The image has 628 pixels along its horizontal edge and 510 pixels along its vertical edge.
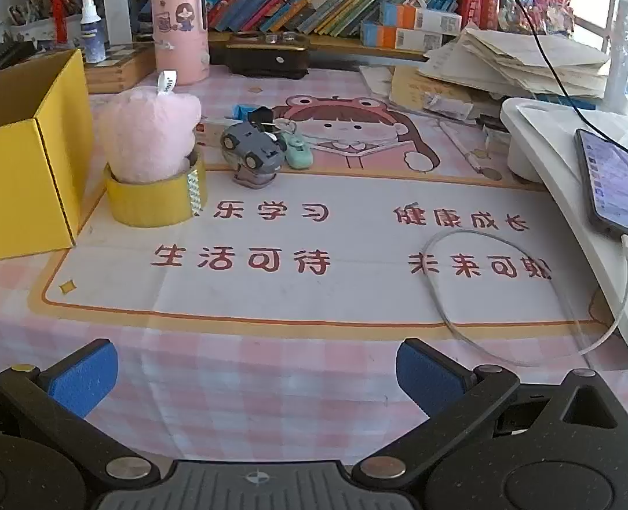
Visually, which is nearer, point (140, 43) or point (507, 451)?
point (507, 451)

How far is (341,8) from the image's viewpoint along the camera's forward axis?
27.66 inches

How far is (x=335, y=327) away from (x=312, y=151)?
0.239m

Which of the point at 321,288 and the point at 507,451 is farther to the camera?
the point at 321,288

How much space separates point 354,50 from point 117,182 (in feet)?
1.743

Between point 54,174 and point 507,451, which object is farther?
point 54,174

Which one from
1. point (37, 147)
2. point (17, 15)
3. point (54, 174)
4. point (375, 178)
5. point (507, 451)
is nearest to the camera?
point (507, 451)

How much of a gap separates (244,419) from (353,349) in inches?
3.64

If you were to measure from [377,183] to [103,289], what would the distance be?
26.7 cm

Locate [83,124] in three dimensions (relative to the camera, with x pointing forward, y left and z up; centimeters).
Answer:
(39.2, 23.9, 13.8)

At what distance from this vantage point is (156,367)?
10.24 inches

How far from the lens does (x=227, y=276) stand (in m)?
0.307

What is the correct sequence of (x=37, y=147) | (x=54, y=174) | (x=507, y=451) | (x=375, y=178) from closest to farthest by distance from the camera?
(x=507, y=451), (x=37, y=147), (x=54, y=174), (x=375, y=178)

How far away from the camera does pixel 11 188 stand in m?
0.260

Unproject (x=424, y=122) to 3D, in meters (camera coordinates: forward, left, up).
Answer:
(0.545, -0.150, 0.173)

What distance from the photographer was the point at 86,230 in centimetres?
33.2

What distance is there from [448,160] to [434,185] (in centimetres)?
6.7

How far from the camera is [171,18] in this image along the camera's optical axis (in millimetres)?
533

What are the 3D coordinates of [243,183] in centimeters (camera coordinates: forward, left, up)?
(39.6, 6.6, 6.6)

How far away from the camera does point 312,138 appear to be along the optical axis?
48.2cm

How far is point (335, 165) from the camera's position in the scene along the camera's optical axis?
0.438m

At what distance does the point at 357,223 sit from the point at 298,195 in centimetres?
6.3

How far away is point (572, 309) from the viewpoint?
11.98 inches
